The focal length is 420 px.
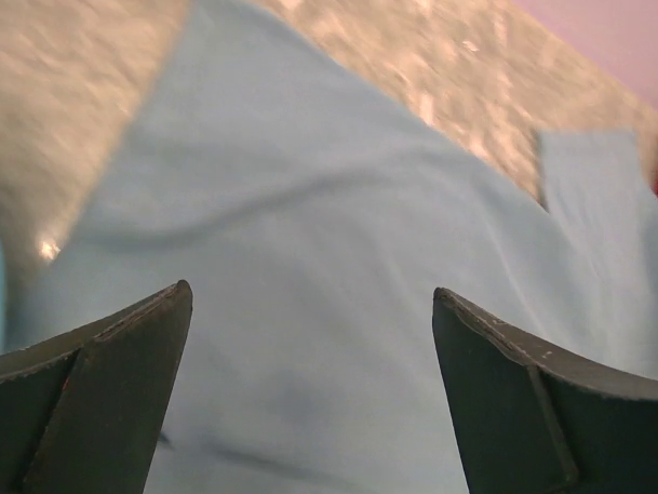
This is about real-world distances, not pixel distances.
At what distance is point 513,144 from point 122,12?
354 millimetres

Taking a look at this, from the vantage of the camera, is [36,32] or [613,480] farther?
[36,32]

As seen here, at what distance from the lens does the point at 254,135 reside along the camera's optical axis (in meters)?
0.294

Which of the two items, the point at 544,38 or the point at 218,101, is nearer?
the point at 218,101

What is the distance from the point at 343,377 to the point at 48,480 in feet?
0.759

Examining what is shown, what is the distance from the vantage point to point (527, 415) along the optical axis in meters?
0.078

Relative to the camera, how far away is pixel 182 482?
9.41 inches

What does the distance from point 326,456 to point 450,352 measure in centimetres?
19.1

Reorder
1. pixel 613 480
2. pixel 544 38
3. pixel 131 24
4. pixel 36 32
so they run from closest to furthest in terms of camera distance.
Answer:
1. pixel 613 480
2. pixel 36 32
3. pixel 131 24
4. pixel 544 38

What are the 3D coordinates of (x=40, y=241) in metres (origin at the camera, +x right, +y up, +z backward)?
(-0.157, 0.003, -0.227)

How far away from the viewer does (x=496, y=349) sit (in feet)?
0.304

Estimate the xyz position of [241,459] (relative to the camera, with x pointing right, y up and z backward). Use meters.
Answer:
(-0.053, -0.129, -0.255)

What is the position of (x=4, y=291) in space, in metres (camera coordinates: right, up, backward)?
(-0.169, -0.023, -0.217)

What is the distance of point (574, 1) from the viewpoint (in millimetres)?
447

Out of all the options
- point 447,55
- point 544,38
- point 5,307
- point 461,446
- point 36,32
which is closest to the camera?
point 461,446

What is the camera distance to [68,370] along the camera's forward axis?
0.261 feet

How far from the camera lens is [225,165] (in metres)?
0.281

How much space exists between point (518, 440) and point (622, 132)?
0.571 metres

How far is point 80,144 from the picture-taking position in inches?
9.59

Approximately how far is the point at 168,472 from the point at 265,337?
9.3 cm

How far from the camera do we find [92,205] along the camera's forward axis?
0.241 metres

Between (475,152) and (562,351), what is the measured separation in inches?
13.10

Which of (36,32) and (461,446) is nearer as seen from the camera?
(461,446)
